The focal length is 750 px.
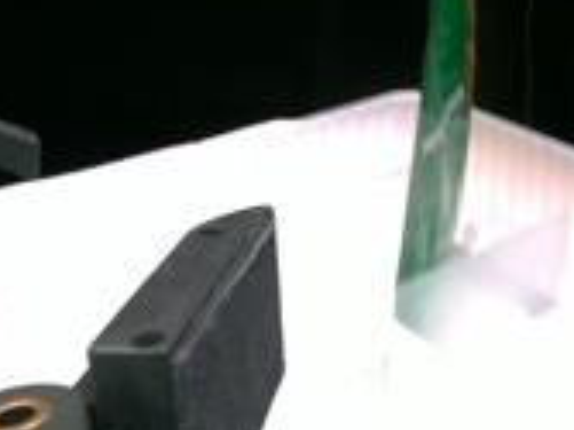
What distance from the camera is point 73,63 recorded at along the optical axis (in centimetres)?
140.3

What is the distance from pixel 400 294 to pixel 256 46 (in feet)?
4.11

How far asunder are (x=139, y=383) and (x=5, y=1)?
1.36m

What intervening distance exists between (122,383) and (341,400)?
316mm

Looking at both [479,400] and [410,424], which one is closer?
[479,400]

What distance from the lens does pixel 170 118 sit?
153.1 centimetres

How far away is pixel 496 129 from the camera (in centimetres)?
42.9

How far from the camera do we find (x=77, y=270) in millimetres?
499

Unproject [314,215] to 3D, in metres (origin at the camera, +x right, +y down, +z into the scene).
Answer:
(0.017, 0.000, 0.429)

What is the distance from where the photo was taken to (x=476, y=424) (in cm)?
31.5

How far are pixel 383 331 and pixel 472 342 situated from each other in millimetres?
62

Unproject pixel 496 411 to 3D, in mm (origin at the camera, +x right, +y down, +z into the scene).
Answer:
(86, 80, 297)

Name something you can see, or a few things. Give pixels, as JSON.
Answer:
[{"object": "packet", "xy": [448, 101]}]

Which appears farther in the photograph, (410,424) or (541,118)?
(541,118)

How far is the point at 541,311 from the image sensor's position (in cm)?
41.1

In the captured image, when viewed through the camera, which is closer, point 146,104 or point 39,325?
point 39,325

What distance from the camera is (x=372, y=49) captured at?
5.404 feet

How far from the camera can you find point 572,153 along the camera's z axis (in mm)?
384
